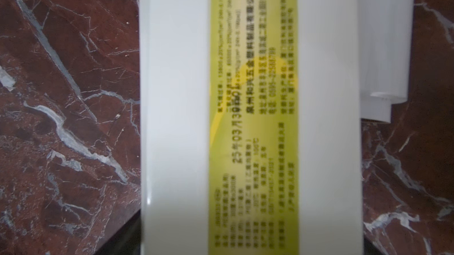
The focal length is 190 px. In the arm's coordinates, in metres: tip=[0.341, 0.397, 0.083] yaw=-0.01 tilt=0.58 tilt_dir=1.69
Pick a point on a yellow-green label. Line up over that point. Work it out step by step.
Yellow-green label: pixel (253, 110)
Where the gripper would land: (237, 215)
Error right in the image ~ 0.009 m
Error up in the image ~ 0.045 m
Image right, in the arm's axes = (cos(yaw), sin(yaw)) = (cos(-0.01), sin(-0.01)) = (1.000, -0.010)
Image up, in the arm's axes = (-sin(yaw), cos(yaw)) = (0.010, 1.000)
Move = error right * image right + error up * image up = 0.009 * (1.000, -0.010) + 0.045 * (0.010, 1.000) = (0.009, 0.045) m
New position = tip + move = (0.341, 0.397) + (0.009, 0.045) = (0.350, 0.442) m
Distance to move = sqrt(0.009**2 + 0.045**2) = 0.046 m
Lined up to begin with (within 0.02 m)? 0.046 >= 0.02, so no
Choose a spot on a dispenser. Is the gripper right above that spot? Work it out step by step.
Dispenser: pixel (176, 81)
Where the gripper would land: (237, 215)
Error right in the image ~ -0.018 m
Error up in the image ~ 0.054 m
Image right, in the arm's axes = (cos(yaw), sin(yaw)) = (cos(-0.01), sin(-0.01)) = (1.000, -0.010)
Image up, in the arm's axes = (-sin(yaw), cos(yaw)) = (0.010, 1.000)
Move = error right * image right + error up * image up = -0.018 * (1.000, -0.010) + 0.054 * (0.010, 1.000) = (-0.017, 0.054) m
New position = tip + move = (0.341, 0.397) + (-0.017, 0.054) = (0.324, 0.451) m
Distance to move = sqrt((-0.017)**2 + 0.054**2) = 0.057 m
Lined up (within 0.02 m)? 0.057 >= 0.02, so no
